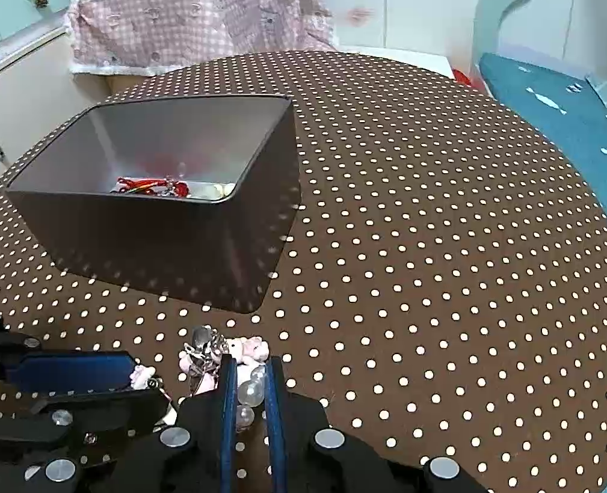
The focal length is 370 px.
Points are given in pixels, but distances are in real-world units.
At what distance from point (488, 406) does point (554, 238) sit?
0.126m

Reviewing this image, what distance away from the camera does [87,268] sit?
7.26 inches

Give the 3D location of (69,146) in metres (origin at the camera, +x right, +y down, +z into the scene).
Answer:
(-0.146, -0.068, 0.197)

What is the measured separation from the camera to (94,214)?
0.146 m

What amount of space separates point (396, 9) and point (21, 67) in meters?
1.346

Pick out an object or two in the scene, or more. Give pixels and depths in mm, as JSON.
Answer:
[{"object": "pink checked cloth", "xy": [189, 15], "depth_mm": 793}]

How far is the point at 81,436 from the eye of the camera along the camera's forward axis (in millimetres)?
91

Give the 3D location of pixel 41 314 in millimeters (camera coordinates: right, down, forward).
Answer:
(-152, 38, 175)

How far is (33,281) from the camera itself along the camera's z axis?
193 millimetres

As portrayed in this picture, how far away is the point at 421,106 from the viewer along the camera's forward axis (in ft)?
1.039

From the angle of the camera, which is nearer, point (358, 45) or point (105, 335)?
point (105, 335)

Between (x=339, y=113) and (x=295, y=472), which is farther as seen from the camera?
(x=339, y=113)

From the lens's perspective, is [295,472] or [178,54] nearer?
[295,472]

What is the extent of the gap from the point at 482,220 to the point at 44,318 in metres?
0.268

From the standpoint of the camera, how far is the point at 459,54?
1313mm

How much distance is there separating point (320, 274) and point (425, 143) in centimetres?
15.3

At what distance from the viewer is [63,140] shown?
7.53 inches

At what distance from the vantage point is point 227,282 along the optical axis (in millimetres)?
157
